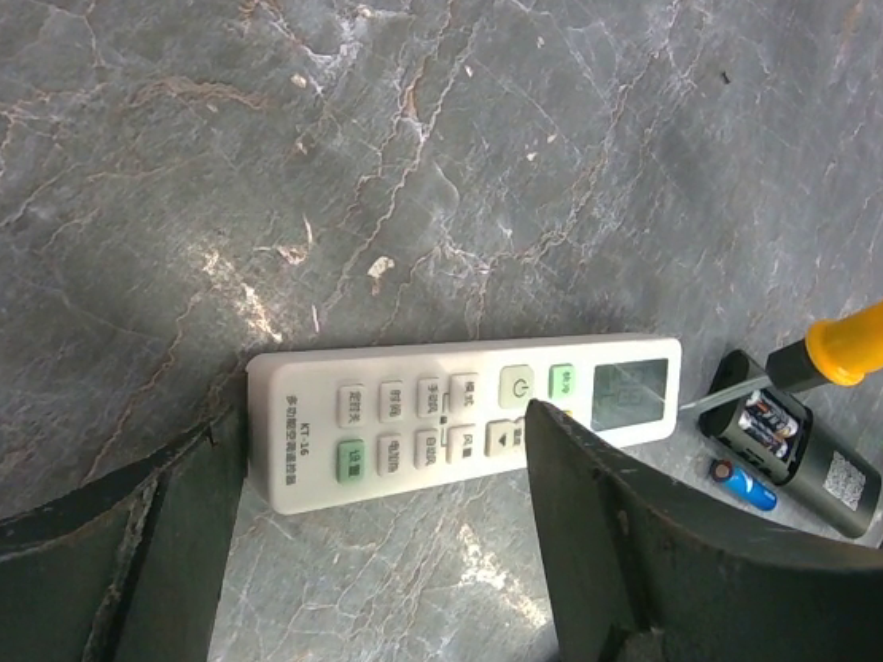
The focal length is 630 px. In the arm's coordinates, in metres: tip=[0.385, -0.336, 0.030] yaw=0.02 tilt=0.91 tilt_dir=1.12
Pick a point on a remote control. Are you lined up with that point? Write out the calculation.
Remote control: at (358, 422)
Spot straight below the gripper: (375, 414)
Gap right in the picture ~ -0.004 m
Gap up in the picture ~ -0.001 m
Picture right, in the arm's axes = (cos(yaw), sin(yaw)) = (cos(0.02), sin(0.02)) = (1.000, 0.020)
Picture up, in the arm's axes = (-sin(yaw), cos(yaw)) = (-0.020, 1.000)
Move = gap right * picture right + gap up * picture up = -0.004 * (1.000, 0.020) + (-0.001) * (-0.020, 1.000) = (-0.004, -0.001) m
Target = tip + move = (0.385, -0.336) + (-0.004, -0.001) = (0.381, -0.337) m
Distance to move = sqrt((-0.004)**2 + (-0.001)**2) = 0.004 m
Lined up (within 0.02 m)? 0.004 < 0.02, so yes
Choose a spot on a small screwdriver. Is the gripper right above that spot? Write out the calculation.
Small screwdriver: at (844, 350)
Spot straight below the gripper: (375, 414)
Gap right in the picture ~ 0.115 m
Gap up in the picture ~ 0.014 m
Picture right, in the arm's axes = (cos(yaw), sin(yaw)) = (cos(0.02), sin(0.02)) = (1.000, 0.020)
Picture up, in the arm's axes = (-sin(yaw), cos(yaw)) = (-0.020, 1.000)
Move = gap right * picture right + gap up * picture up = 0.115 * (1.000, 0.020) + 0.014 * (-0.020, 1.000) = (0.115, 0.016) m
Target = tip + move = (0.385, -0.336) + (0.115, 0.016) = (0.500, -0.320) m
Distance to move = sqrt(0.115**2 + 0.016**2) = 0.116 m
Lined up (within 0.02 m)? 0.116 >= 0.02, so no
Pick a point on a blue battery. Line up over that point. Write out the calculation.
Blue battery: at (726, 473)
Spot straight below the gripper: (375, 414)
Gap right in the picture ~ 0.178 m
Gap up in the picture ~ -0.049 m
Picture right, in the arm's axes = (cos(yaw), sin(yaw)) = (cos(0.02), sin(0.02)) = (1.000, 0.020)
Picture up, in the arm's axes = (-sin(yaw), cos(yaw)) = (-0.020, 1.000)
Move = gap right * picture right + gap up * picture up = 0.178 * (1.000, 0.020) + (-0.049) * (-0.020, 1.000) = (0.179, -0.045) m
Target = tip + move = (0.385, -0.336) + (0.179, -0.045) = (0.564, -0.381) m
Distance to move = sqrt(0.179**2 + (-0.045)**2) = 0.185 m
Lined up to begin with (within 0.02 m)? 0.185 >= 0.02, so no
